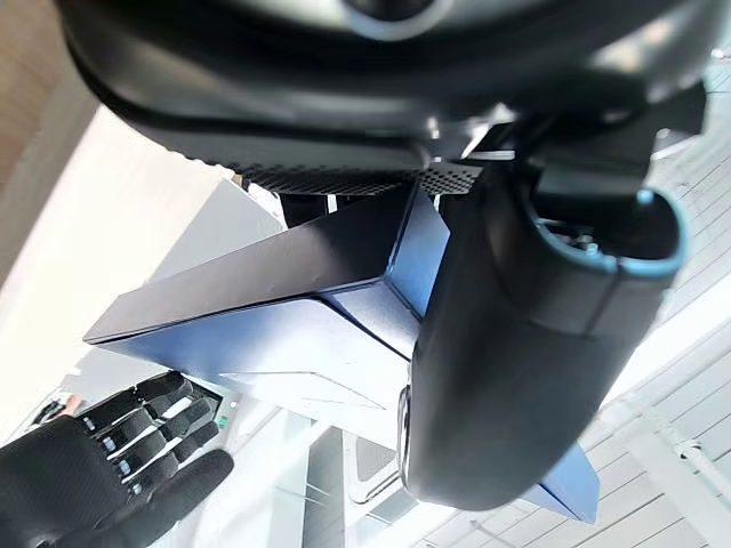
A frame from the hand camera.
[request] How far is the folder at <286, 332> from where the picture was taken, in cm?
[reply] Close to 10.6 centimeters.
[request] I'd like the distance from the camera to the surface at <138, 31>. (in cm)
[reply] I'd estimate 4.2 centimeters.
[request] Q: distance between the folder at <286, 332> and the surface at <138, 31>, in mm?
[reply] 78 millimeters or so.
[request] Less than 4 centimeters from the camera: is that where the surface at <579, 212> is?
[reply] No.
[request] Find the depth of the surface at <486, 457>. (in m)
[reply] The depth is 0.063 meters.
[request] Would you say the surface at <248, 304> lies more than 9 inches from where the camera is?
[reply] No.
